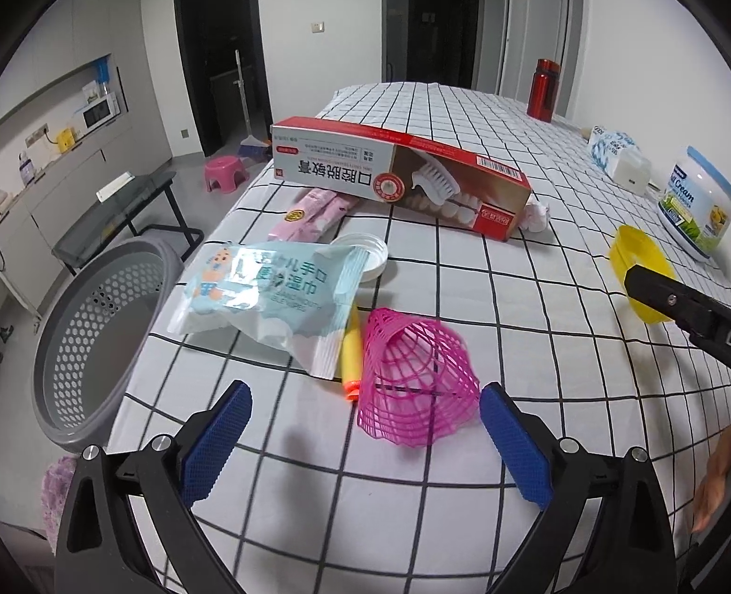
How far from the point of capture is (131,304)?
1.058ft

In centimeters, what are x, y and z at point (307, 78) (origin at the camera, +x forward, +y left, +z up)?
(169.9, 44.3, 167.1)

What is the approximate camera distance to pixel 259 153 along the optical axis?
1916 mm

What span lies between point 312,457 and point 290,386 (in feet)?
0.13

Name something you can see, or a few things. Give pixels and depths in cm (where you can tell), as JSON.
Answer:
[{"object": "white lid", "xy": [366, 251]}, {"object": "wipes pack", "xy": [268, 294], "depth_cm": 13.4}, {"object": "grey perforated bin", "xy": [90, 337]}, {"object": "pink packet", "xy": [314, 211], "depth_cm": 21.0}, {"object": "red toothpaste box", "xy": [398, 177], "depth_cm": 20.4}, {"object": "yellow tube", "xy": [350, 359], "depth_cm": 13.9}]

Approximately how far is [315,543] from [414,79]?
12.401ft

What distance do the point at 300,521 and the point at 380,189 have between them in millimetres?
223

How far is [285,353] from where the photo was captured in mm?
154

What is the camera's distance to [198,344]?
157 mm

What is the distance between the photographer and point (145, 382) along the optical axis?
0.450 ft

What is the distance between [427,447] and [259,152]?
2.31m

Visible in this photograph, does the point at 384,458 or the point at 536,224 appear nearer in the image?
the point at 384,458

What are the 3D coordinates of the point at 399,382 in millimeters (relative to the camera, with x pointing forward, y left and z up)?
(142, -17, -44)

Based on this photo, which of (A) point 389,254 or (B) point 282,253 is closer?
(B) point 282,253

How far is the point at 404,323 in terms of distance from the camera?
0.491 ft

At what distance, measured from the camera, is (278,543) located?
8.9cm

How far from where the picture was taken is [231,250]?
0.15 m
